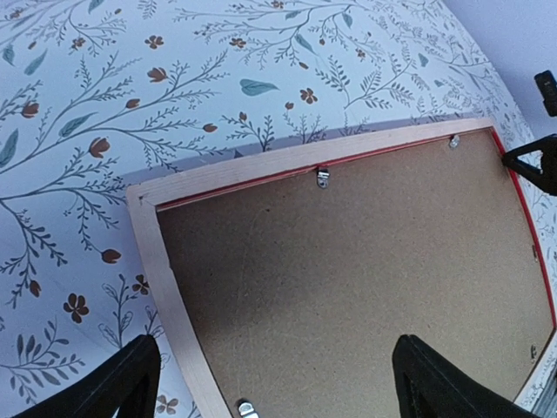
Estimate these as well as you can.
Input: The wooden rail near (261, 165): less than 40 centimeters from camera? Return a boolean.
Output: true
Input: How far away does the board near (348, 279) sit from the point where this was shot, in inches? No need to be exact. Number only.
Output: 7
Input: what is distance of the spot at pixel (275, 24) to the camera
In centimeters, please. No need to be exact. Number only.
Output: 26
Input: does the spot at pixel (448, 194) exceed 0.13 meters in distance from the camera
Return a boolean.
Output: true
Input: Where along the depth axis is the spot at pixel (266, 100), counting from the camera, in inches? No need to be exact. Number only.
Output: 9
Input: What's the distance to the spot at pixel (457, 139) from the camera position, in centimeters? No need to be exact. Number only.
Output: 28
